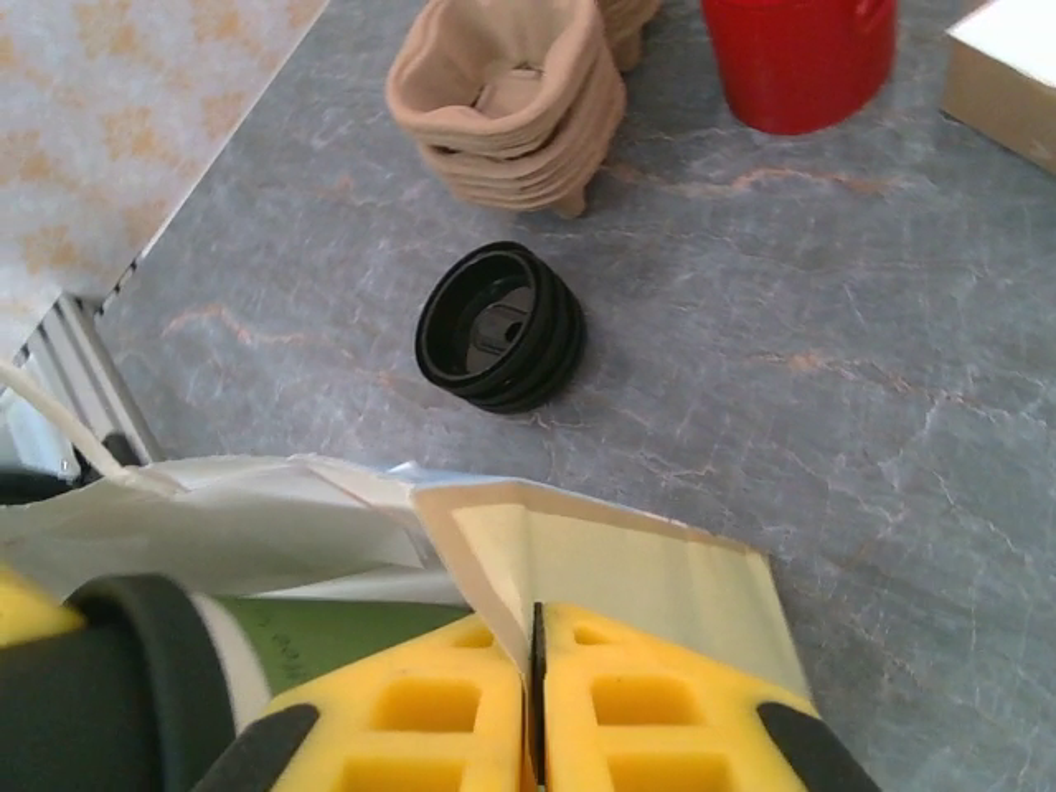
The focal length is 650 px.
Q1. teleop here, will the black lid near 500,339 fit between the pads at 5.5 centimeters open? (yes/no)
A1. no

Q2. dist the red cup near 801,61 to the brown box near 1002,99 in centimetres? Roughly is fine. Reply in plain English.
A2. 9 centimeters or so.

